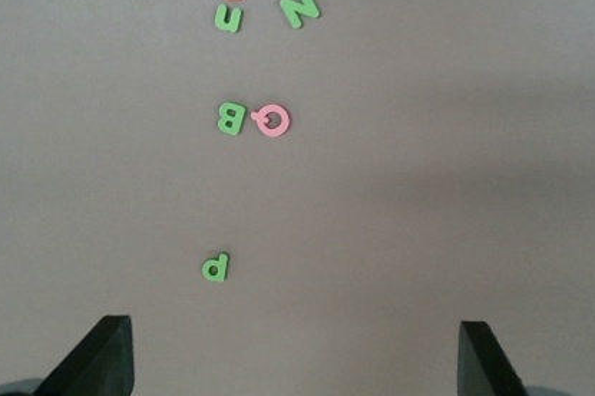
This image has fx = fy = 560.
how to center the jaws on the small green letter located at [232, 114]? left or right, up or down, how much
Use mm. Number only. Positive means right and down.
=> -90, -51
how much further does the gripper need to advance to be level with the small green letter located at [232, 114]
Use mm. Number only.
=> 406
